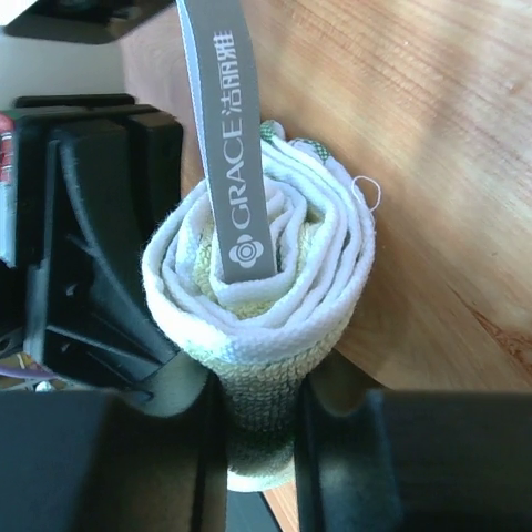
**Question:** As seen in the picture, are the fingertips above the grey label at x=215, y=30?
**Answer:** No.

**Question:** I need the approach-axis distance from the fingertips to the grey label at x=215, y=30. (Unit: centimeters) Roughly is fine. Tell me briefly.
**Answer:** Around 1 cm forward.

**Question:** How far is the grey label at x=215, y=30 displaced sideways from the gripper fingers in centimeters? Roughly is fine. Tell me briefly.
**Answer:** Estimate: 1 cm to the left.

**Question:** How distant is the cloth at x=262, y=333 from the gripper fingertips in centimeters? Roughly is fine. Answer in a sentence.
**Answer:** It's 6 cm.

